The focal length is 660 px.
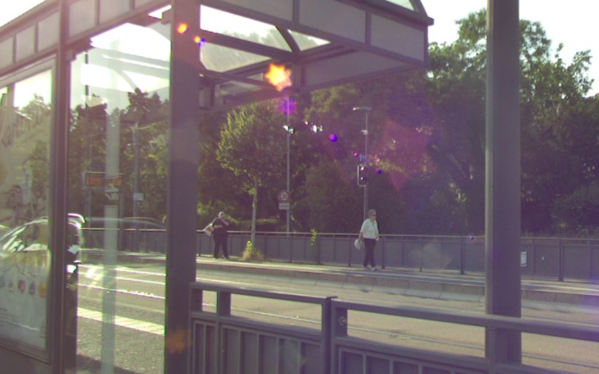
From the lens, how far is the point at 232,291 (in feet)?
51.8

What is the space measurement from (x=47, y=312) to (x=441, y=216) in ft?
80.5

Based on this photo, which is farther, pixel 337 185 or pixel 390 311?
pixel 337 185

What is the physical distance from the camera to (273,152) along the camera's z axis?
74.2 feet

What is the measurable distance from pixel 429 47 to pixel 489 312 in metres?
8.02

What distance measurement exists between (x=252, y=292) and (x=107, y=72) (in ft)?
38.8

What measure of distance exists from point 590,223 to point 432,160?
7.83 meters

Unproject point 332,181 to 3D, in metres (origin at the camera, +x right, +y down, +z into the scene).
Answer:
(1.71, -0.26, 32.60)

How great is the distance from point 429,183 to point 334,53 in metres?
26.6

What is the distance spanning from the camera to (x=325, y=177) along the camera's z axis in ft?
108

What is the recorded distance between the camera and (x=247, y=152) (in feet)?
73.9

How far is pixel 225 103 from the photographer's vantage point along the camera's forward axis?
6302 millimetres

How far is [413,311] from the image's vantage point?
11.5m

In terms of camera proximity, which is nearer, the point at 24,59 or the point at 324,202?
the point at 24,59

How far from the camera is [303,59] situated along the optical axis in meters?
5.37

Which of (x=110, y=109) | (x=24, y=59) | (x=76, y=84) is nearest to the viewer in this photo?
(x=110, y=109)

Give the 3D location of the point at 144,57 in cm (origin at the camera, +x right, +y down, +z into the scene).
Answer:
(-96, -81, 447)

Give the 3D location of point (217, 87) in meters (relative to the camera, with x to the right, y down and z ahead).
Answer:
(-0.72, -0.89, 6.30)

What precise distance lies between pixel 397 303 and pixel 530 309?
8.69ft

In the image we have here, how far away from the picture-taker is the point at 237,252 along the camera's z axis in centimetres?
2436

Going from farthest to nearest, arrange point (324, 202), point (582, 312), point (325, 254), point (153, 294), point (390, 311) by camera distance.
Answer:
point (324, 202)
point (325, 254)
point (153, 294)
point (390, 311)
point (582, 312)

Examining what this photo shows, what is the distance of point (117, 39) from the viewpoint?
12.3 ft

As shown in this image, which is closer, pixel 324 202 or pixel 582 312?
pixel 582 312
